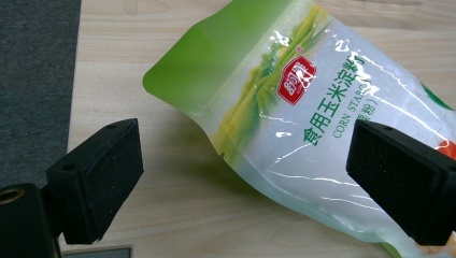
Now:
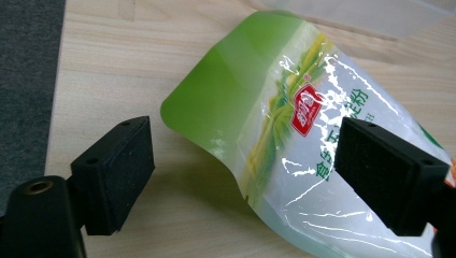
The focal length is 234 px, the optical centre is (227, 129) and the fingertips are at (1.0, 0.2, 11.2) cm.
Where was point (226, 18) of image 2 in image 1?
[221, 2]
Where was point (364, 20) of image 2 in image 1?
out of view
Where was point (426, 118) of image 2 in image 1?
[453, 85]
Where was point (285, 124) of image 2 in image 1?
[270, 93]
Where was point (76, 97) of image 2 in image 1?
[91, 82]
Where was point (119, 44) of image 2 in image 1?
[125, 36]
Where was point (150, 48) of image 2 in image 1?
[151, 37]
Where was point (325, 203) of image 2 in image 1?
[311, 165]
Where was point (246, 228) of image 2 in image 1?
[240, 192]
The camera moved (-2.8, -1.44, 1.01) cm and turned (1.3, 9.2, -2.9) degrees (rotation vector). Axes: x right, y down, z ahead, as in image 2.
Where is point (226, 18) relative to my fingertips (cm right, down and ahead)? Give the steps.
Match in image 1: (221, 2)
Lens distortion: small
With the camera's turn undone = (221, 2) rotated by (-1.3, -9.2, 2.9) degrees = (190, 6)
Shift in x = 190 − 226 = -36 px
Pixels from centre = 190 − 227 = -37 px
Depth = (focal length × move right − pixels from centre × move ahead) / shift = (234 × (-2.8) − (-37) × 1.01) / (-36) = (-655.2 − (-37.37)) / (-36) = -617.83 / (-36) = 17.2 cm
Right of the camera = (x − centre x) × depth / focal length = (226 − 227) × 17.2 / 234 = -0.1 cm
Down from the camera = (y − centre y) × depth / focal length = (18 − 129) × 17.2 / 234 = -8.2 cm
From the fingertips = (right, down, depth) − fingertips = (-0.1, -8.2, 17.2) − (1.0, 0.2, 11.2) = (-1.1, -8.4, 6.0) cm
Would the fingertips close on that exact spot? no
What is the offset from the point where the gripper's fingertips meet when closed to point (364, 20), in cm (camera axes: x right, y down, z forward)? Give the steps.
Match in image 1: out of view, so can't triangulate
Depth ≈ 21.9 cm
Right of the camera = (x − centre x) × depth / focal length = (364 − 227) × 21.9 / 234 = 12.8 cm
Down from the camera = (y − centre y) × depth / focal length = (20 − 129) × 21.9 / 234 = -10.2 cm
From the fingertips = (right, down, depth) − fingertips = (12.8, -10.2, 21.9) − (1.0, 0.2, 11.2) = (11.8, -10.4, 10.7) cm
Would the fingertips close on that exact spot? no
